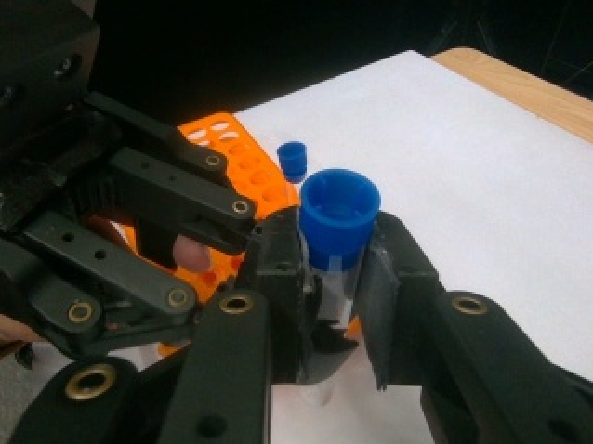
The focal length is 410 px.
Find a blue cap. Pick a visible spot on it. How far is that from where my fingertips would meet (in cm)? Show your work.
Where the fingertips would meet: at (321, 243), depth ≈ 11.2 cm
Blue cap: at (290, 151), depth ≈ 22.3 cm
Ahead = object depth - fingertip depth = 22.3 - 11.2 = 11.1 cm
Right of the fingertips ≈ -0.8 cm
Down from the fingertips ≈ -4.5 cm
Straight-line distance = sqrt(ahead^2 + right^2 + down^2) = sqrt(11.1^2 + (-0.8)^2 + (-4.5)^2) = 12.0 cm
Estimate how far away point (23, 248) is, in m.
0.115
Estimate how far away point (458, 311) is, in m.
0.067
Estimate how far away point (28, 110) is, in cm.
12.6
